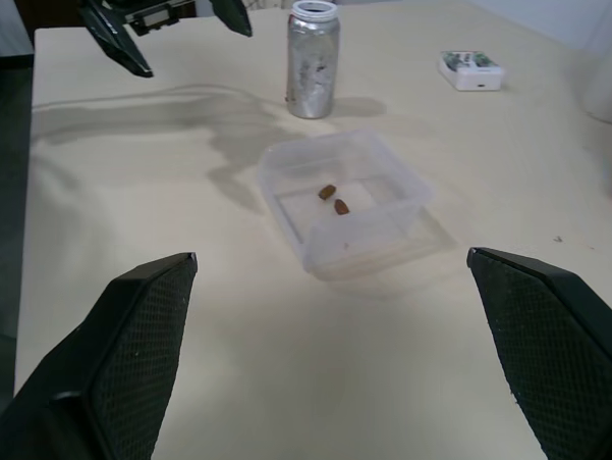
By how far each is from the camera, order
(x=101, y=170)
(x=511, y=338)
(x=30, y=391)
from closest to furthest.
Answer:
(x=30, y=391), (x=511, y=338), (x=101, y=170)

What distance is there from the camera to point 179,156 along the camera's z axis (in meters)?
0.39

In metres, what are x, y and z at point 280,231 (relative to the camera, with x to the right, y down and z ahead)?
(-0.020, 0.001, 0.320)

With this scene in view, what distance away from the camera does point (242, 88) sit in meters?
0.49

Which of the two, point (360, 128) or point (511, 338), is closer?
point (511, 338)

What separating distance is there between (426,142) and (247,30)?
21.6 centimetres

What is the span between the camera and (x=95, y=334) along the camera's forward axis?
0.206 ft

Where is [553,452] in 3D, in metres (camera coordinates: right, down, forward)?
(0.043, 0.039, 0.070)

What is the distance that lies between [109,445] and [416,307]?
0.785 ft

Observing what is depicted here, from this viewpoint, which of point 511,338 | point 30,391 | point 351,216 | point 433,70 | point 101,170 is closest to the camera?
point 30,391

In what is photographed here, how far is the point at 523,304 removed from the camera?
79 mm

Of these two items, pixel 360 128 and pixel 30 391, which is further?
pixel 360 128

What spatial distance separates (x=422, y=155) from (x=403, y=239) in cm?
12.5

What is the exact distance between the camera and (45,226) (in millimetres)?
313

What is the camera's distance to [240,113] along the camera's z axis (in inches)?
17.60

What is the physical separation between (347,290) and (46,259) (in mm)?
221

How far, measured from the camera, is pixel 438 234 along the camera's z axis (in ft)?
1.06

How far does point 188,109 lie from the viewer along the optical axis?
1.467 ft

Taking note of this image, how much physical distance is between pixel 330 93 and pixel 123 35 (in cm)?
22.5

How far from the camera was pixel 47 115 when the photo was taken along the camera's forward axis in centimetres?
42.8

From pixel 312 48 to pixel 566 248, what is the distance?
287mm

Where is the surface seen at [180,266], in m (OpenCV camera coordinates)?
(-0.028, 0.008, 0.090)

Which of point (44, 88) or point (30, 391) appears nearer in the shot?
point (30, 391)
